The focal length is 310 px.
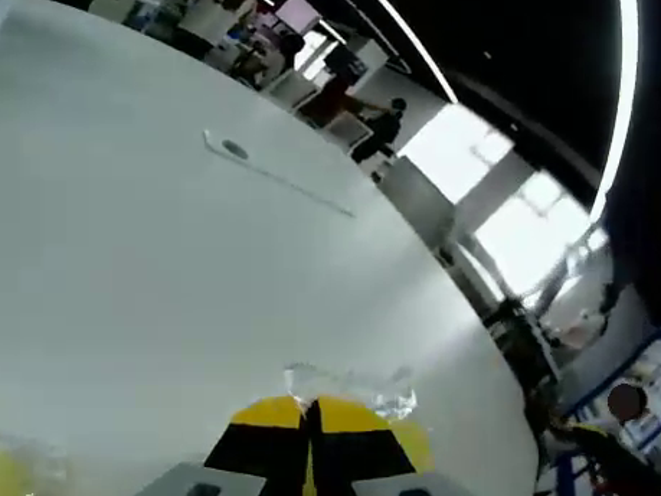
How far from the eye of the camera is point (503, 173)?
168.25 inches

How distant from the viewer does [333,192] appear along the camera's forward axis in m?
0.564

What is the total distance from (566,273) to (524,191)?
3.994m

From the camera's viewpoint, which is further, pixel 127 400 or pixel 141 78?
pixel 141 78

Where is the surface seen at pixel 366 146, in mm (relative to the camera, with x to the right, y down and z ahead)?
(432, -1192, 3448)

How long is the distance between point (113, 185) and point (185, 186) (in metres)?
0.071

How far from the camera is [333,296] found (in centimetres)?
28.4

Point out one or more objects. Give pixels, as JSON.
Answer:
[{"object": "bagged yellow block", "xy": [405, 433]}]

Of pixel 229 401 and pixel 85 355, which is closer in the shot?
pixel 85 355

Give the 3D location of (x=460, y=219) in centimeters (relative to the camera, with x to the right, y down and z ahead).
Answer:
(207.5, -45.2, 457.2)

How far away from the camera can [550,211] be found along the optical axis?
3.717 m

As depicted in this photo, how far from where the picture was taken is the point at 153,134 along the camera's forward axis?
255mm

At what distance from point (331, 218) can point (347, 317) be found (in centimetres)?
20.4

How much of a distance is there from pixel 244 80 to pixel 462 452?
8.982ft

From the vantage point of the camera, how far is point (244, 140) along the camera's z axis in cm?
42.6

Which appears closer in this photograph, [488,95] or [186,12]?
[186,12]

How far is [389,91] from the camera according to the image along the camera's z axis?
5.618 meters

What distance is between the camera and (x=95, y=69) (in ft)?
0.840
